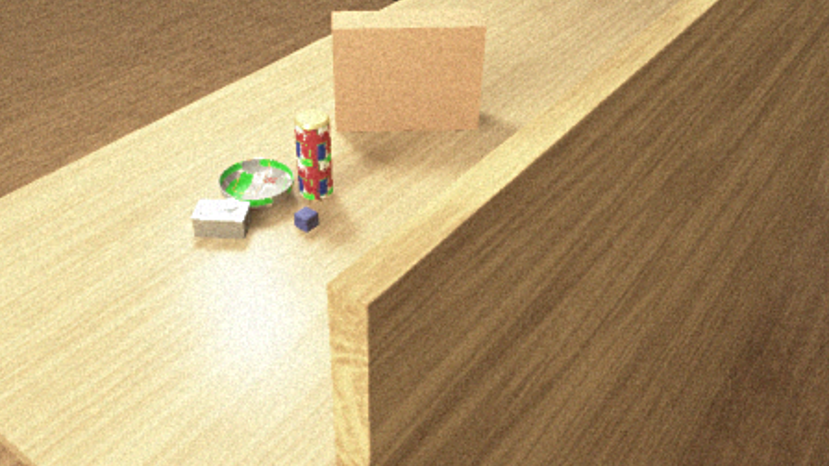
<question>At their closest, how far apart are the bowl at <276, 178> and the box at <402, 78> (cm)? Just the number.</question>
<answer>17.2</answer>
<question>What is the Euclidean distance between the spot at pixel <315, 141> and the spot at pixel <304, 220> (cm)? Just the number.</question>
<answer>11.8</answer>
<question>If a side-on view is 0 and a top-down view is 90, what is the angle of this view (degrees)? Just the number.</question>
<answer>37</answer>
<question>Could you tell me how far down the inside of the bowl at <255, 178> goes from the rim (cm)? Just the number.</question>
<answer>3.1</answer>
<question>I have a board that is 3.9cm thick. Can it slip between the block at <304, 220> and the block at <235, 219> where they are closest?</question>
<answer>Yes</answer>
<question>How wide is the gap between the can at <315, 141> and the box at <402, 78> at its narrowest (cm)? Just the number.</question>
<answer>16.5</answer>
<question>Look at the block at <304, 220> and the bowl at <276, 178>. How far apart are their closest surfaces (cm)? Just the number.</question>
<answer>4.3</answer>
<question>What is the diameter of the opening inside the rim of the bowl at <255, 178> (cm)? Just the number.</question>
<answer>11.4</answer>
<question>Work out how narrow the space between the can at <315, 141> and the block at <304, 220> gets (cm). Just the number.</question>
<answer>4.5</answer>
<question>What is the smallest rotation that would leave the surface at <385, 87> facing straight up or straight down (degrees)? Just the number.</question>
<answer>90</answer>
